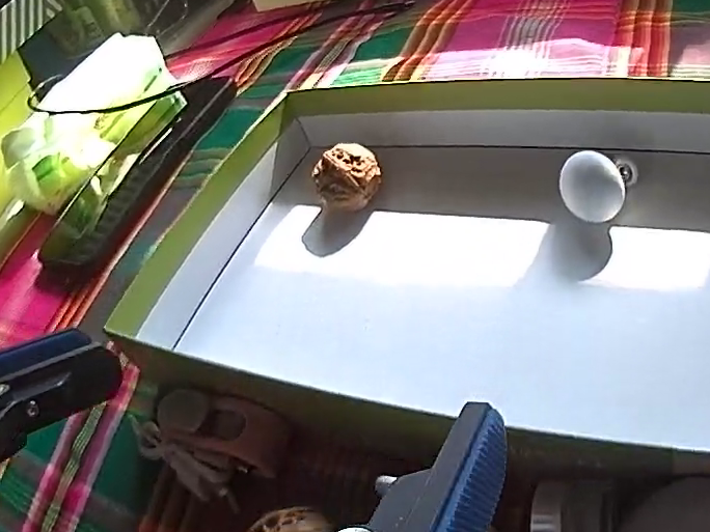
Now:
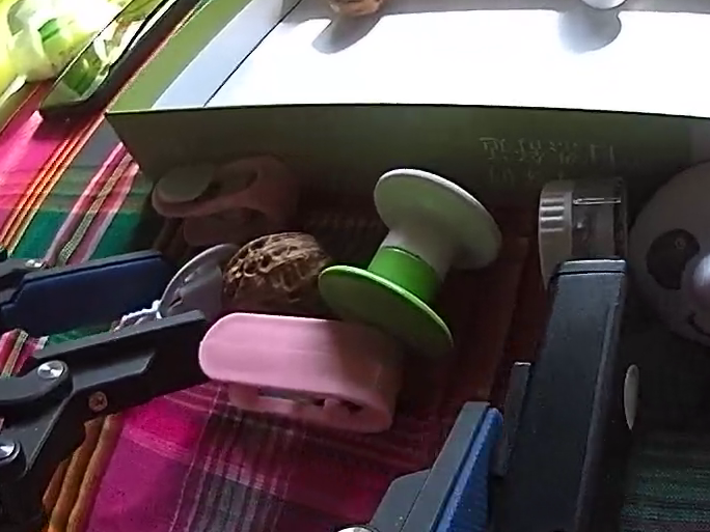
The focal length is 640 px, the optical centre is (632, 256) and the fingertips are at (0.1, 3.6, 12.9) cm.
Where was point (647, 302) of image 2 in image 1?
out of view
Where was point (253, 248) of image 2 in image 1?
[267, 527]
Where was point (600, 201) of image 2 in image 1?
[588, 508]
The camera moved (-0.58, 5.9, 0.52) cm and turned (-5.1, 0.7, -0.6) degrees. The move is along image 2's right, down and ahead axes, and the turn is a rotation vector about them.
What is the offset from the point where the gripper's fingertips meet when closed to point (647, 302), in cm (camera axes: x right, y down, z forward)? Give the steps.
Same point in image 1: out of view, so can't triangulate
Depth ≈ 13.8 cm
Right of the camera = (x - centre x) × depth / focal length = (647 - 632) × 13.8 / 640 = 0.3 cm
Down from the camera = (y - centre y) × depth / focal length = (302 - 256) × 13.8 / 640 = 1.0 cm
Offset = (right, down, depth) - fingertips = (0.3, 1.0, 13.8) - (0.1, 3.6, 12.9) = (0.2, -2.6, 0.9) cm
Is that point where the fingertips would close? no
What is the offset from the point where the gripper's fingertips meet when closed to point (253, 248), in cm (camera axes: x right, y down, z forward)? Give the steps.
Same point in image 1: (267, 527)
Lens distortion: too large to triangulate
Depth ≈ 13.7 cm
Right of the camera ≈ -9.3 cm
Down from the camera ≈ -0.2 cm
Offset = (right, down, depth) - fingertips = (-9.3, -0.2, 13.7) - (0.1, 3.6, 12.9) = (-9.4, -3.8, 0.8) cm
Is that point where the fingertips would close? no
